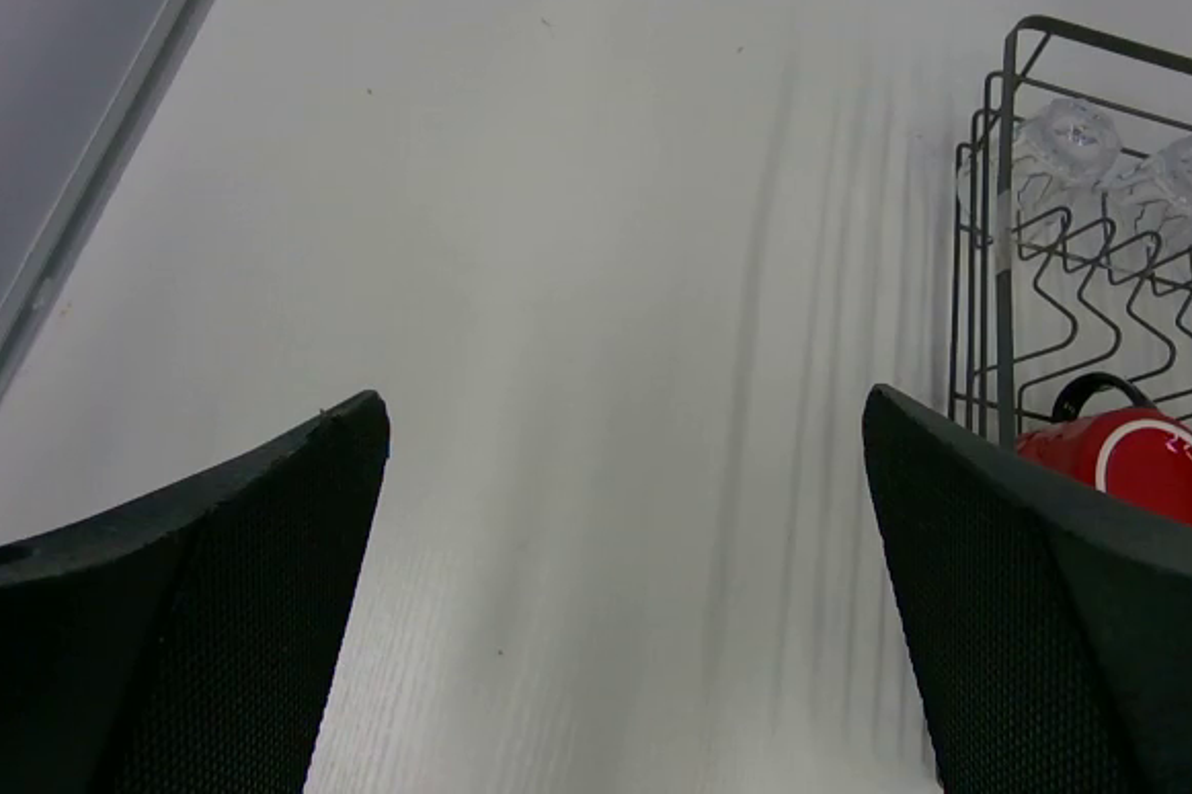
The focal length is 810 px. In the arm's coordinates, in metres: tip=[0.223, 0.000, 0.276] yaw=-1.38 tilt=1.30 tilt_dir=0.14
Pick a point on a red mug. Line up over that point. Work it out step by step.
Red mug: pixel (1133, 454)
Going straight down, the gripper lands at: (528, 564)
Gap right in the image ~ 0.254 m
Gap up in the image ~ 0.037 m
Image right, in the arm's axes = (cos(yaw), sin(yaw)) = (cos(-1.38), sin(-1.38)) = (0.190, -0.982)
Image up, in the arm's axes = (-sin(yaw), cos(yaw)) = (0.982, 0.190)
Move = gap right * image right + gap up * image up = 0.254 * (0.190, -0.982) + 0.037 * (0.982, 0.190) = (0.085, -0.242) m
New position = tip + move = (0.223, 0.000) + (0.085, -0.242) = (0.308, -0.242) m
Length of the move = sqrt(0.085**2 + (-0.242)**2) = 0.256 m
Already lined up (within 0.02 m)? 0.256 >= 0.02, so no
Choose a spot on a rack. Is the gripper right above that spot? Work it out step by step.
Rack: pixel (1059, 296)
Going straight down, the gripper lands at: (528, 564)
Gap right in the image ~ 0.323 m
Gap up in the image ~ 0.163 m
Image right, in the arm's axes = (cos(yaw), sin(yaw)) = (cos(-1.38), sin(-1.38)) = (0.190, -0.982)
Image up, in the arm's axes = (-sin(yaw), cos(yaw)) = (0.982, 0.190)
Move = gap right * image right + gap up * image up = 0.323 * (0.190, -0.982) + 0.163 * (0.982, 0.190) = (0.221, -0.286) m
New position = tip + move = (0.223, 0.000) + (0.221, -0.286) = (0.444, -0.286) m
Length of the move = sqrt(0.221**2 + (-0.286)**2) = 0.361 m
Lined up (within 0.02 m)? 0.361 >= 0.02, so no
